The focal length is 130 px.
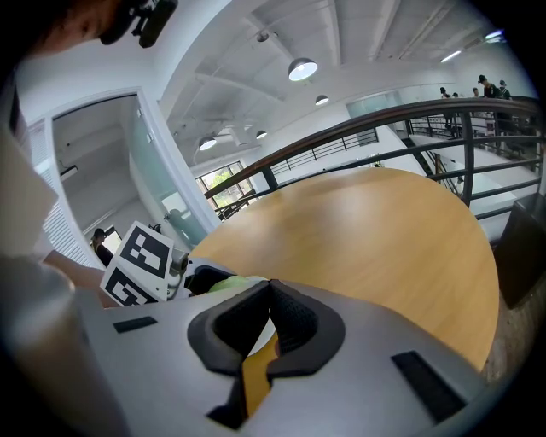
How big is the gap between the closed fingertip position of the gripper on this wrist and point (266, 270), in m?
0.174

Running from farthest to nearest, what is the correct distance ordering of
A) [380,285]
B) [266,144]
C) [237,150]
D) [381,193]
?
[266,144], [237,150], [381,193], [380,285]

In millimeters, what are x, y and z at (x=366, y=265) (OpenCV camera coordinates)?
(149, 79, 172)

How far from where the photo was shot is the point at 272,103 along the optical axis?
4296mm

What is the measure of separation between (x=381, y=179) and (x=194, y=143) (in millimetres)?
5008

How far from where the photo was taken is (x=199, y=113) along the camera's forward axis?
280.8 centimetres

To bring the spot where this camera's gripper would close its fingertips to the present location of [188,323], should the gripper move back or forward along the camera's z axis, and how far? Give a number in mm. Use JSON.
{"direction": "back", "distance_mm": 64}

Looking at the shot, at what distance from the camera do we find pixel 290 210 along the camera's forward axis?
1.569 feet

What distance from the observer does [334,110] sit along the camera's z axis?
4.019 metres

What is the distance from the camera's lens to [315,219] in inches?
13.79

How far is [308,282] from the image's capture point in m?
0.199

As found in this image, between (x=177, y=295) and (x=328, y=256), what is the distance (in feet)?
0.806

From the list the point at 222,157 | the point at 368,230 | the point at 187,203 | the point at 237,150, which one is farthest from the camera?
the point at 237,150

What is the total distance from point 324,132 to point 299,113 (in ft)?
18.154

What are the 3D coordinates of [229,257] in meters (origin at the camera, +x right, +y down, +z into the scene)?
(-0.135, 0.132, 0.382)

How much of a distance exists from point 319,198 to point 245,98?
4930mm

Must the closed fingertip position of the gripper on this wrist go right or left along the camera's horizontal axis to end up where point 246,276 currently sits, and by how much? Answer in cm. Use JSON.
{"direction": "left", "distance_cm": 5.3}

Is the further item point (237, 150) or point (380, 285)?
point (237, 150)

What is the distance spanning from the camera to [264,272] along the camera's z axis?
264mm

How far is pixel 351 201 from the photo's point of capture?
33.6 cm

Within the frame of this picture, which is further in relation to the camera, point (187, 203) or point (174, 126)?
point (174, 126)

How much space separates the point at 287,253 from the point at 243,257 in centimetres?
13.8

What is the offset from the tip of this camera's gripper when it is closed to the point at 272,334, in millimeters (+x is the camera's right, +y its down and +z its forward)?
(6, 114, 36)

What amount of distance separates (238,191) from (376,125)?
5538 mm

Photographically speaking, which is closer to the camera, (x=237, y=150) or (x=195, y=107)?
(x=195, y=107)

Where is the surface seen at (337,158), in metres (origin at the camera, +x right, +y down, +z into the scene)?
(2.680, -2.373, 4.788)

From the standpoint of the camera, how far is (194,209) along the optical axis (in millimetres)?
1109
